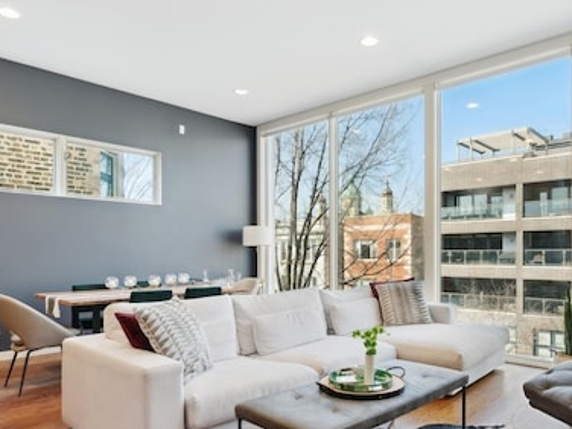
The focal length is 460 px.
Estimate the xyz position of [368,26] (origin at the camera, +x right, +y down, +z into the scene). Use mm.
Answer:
(720, -1579, 3998)

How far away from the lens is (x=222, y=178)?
6.68m

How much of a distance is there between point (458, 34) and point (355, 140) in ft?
6.75

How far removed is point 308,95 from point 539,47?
261cm

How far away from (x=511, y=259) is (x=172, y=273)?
4.04 meters

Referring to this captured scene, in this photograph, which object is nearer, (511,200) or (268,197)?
(511,200)

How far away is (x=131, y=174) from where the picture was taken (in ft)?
19.3

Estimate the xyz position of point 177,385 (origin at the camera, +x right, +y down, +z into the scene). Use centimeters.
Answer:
(-52, 84, 226)

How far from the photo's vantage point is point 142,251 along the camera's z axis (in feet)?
18.9

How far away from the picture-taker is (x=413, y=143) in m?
5.19

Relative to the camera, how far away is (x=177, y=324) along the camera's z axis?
2.63 m

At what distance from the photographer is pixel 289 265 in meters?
6.58

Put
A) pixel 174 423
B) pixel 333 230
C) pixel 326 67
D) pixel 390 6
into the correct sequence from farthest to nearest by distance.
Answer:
pixel 333 230 > pixel 326 67 > pixel 390 6 > pixel 174 423

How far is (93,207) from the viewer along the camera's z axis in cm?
545

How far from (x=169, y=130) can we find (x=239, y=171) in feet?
3.77

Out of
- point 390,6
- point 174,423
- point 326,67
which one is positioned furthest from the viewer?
point 326,67

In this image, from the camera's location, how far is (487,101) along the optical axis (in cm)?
458

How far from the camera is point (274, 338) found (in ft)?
10.7

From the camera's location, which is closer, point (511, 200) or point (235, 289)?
point (511, 200)

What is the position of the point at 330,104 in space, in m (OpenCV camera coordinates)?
(0.60, -1.40, 6.03)

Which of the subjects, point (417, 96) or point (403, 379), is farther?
point (417, 96)

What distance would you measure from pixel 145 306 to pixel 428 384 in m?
1.63

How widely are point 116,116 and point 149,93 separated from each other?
1.56 feet
